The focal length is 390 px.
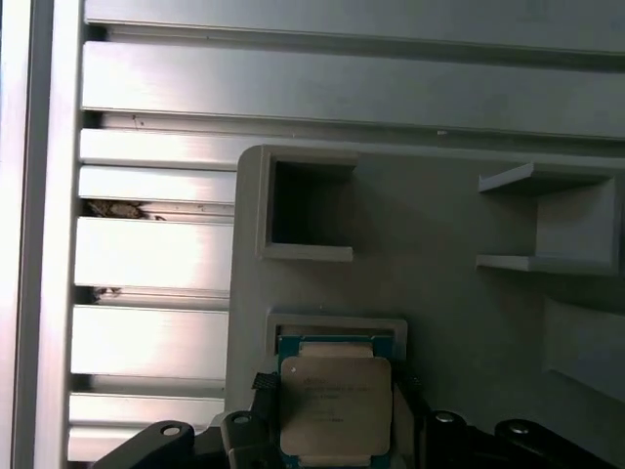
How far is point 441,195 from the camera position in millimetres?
170

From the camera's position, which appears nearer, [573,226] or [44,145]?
[573,226]

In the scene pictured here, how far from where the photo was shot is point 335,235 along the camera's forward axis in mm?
168

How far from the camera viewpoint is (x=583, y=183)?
13.9cm

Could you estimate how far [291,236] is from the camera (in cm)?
16.7

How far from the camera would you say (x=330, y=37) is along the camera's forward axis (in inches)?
6.88

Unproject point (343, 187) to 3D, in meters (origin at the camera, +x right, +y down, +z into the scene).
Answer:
(0.013, -0.023, 0.168)

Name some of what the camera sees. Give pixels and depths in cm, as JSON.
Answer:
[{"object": "cpu", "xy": [334, 405], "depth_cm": 14.2}, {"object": "slatted aluminium table", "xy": [156, 254], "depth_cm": 17.3}, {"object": "grey fixture plate", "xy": [439, 274], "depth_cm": 17.0}]

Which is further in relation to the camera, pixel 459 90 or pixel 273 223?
pixel 459 90

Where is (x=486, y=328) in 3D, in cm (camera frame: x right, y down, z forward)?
(7.8, 4.0, 17.1)

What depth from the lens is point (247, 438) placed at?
95 mm

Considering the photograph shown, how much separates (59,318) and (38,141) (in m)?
0.080

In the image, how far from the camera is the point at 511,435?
10.0 cm

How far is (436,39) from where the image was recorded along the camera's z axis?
176 millimetres

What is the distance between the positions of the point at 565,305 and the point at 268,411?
133mm

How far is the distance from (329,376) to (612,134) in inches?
6.74

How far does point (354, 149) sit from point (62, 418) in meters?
0.180
